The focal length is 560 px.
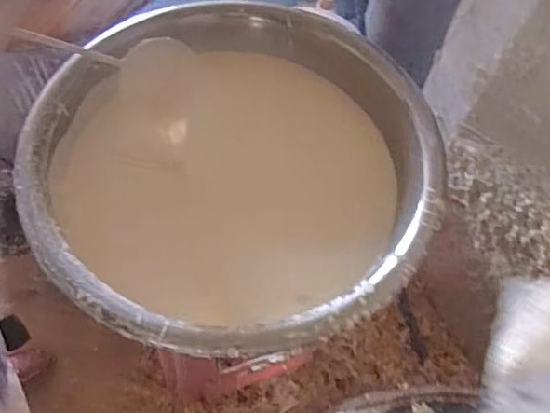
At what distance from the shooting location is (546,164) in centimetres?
91.1

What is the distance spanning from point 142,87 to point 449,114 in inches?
25.05

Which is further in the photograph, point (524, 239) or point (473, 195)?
point (473, 195)

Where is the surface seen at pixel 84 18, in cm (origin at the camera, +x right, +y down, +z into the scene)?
(-34.5, -34.0, 96.1)

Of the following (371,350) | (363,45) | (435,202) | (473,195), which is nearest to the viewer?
(435,202)

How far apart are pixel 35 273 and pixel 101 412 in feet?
1.297

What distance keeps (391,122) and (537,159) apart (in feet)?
0.826

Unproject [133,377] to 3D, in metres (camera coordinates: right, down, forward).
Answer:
(-0.317, 0.376, 1.242)

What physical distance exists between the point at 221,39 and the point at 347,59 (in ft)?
0.748

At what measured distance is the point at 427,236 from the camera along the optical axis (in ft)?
2.344

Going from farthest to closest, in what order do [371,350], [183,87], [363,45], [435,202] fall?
[371,350] > [183,87] > [363,45] > [435,202]

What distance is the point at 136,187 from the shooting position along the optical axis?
87.9cm

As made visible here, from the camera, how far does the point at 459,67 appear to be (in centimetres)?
108.7

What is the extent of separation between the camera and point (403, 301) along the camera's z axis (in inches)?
54.04

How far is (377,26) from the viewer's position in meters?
1.470

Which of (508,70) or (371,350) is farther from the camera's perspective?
(371,350)

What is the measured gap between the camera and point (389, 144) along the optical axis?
89.2 centimetres

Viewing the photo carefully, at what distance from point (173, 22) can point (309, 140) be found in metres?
0.313

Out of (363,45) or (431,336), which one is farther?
(431,336)

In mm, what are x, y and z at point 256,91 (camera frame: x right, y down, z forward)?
(-35, -205, 978)

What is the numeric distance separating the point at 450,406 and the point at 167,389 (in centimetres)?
77.9

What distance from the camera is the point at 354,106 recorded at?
929 mm

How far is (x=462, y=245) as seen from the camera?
1.193m
